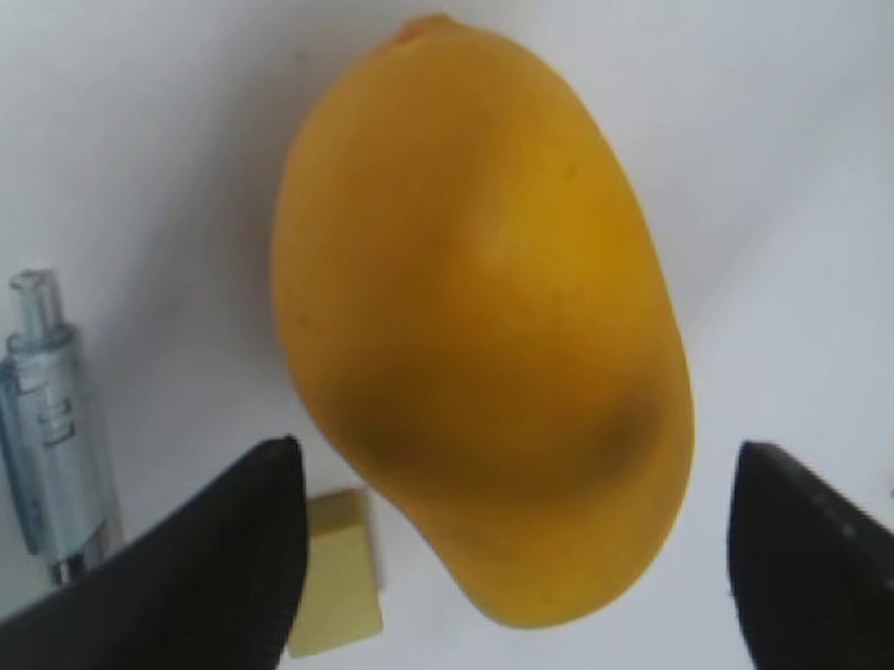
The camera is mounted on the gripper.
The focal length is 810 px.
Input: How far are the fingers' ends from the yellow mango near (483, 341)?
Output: Around 2.6 cm to the yellow mango near (483, 341).
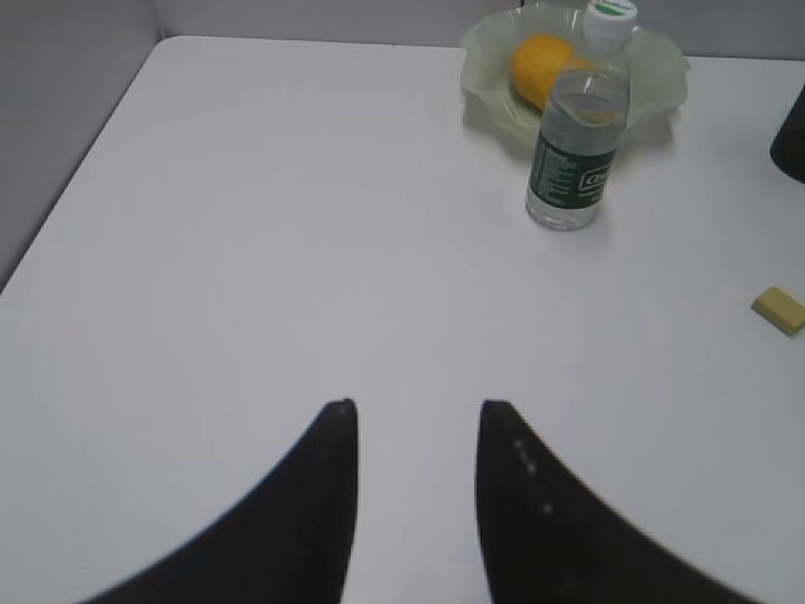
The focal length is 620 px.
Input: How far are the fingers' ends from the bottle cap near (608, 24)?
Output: Around 35.0 cm to the bottle cap near (608, 24).
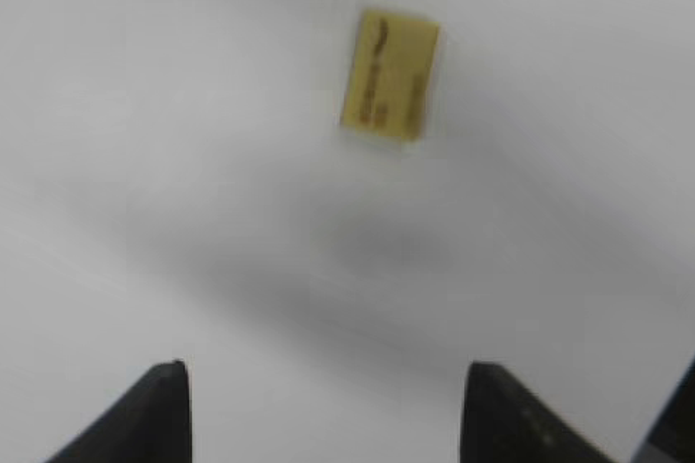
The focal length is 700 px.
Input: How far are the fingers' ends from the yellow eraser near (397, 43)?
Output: Around 10.5 cm to the yellow eraser near (397, 43).
